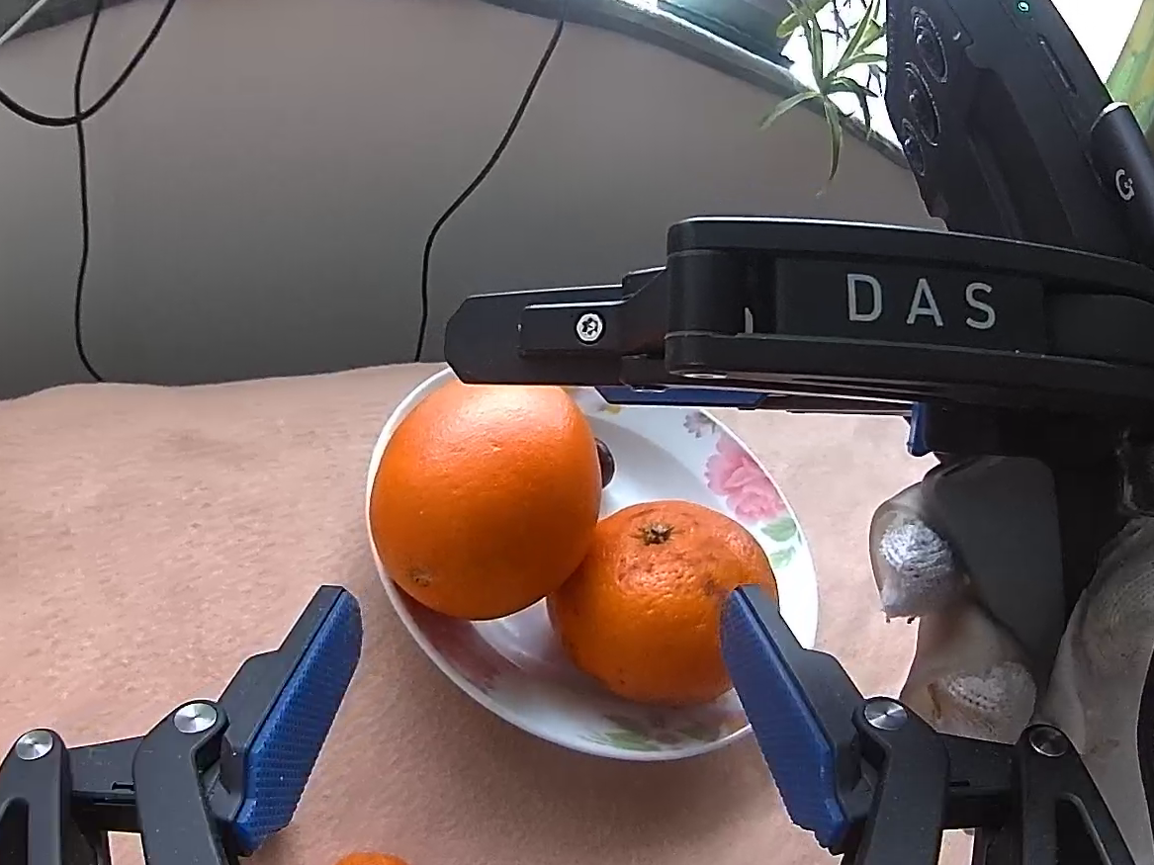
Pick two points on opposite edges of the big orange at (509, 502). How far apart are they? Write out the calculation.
Physical span ~ 6.2 cm
Edge pixels: (371, 494), (598, 508)
Apparent span = sqrt((598 - 371)**2 + (508 - 494)**2) = 227 px
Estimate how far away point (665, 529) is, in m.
0.176
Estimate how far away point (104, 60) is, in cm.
20.5
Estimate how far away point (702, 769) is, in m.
0.186
